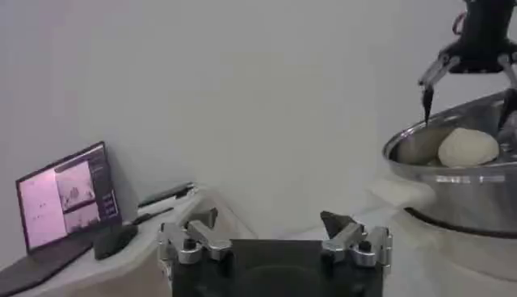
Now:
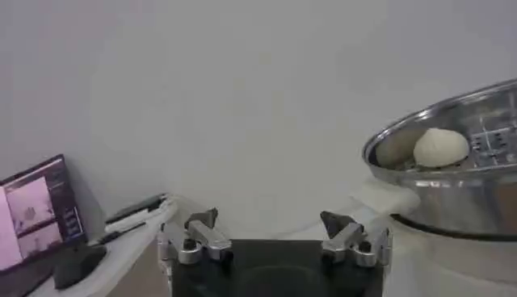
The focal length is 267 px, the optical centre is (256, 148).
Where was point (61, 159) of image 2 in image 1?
[102, 146]
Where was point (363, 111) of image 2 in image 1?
[391, 111]
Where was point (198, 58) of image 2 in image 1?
[229, 55]
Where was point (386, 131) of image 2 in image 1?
[410, 130]
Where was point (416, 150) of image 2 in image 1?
[440, 149]
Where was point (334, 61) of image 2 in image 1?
[363, 60]
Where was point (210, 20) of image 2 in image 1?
[242, 18]
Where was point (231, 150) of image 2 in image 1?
[256, 144]
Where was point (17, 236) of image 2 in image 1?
[63, 212]
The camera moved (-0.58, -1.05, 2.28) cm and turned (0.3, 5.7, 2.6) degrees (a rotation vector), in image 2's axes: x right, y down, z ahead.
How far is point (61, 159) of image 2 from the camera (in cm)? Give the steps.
In image 1: (102, 146)
Lens distortion: small
Without the rotation = (102, 146) rotated by (-0.3, -5.7, -2.6) degrees = (64, 155)
Disparity in y = 155 - 159 = -4 px, too small to triangulate
Depth by eye ≈ 71.3 cm
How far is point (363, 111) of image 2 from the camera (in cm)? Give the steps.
In image 1: (391, 111)
Lens distortion: small
Without the rotation = (391, 111) rotated by (-0.3, -5.7, -2.6) degrees = (357, 109)
Disparity in x = 357 - 363 = -6 px, too small to triangulate
Depth by eye ≈ 64.1 cm
